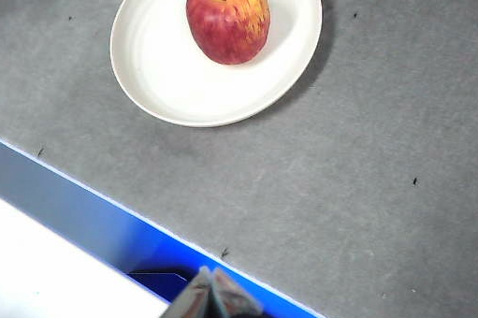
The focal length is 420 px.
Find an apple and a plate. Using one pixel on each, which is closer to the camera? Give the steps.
Apple: at (227, 10), depth ~ 33.6 cm
Plate: at (163, 71), depth ~ 41.5 cm
Depths: 33.6 < 41.5
Closer: apple
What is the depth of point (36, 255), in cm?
39.9
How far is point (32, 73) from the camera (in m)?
0.46
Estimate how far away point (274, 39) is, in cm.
39.6
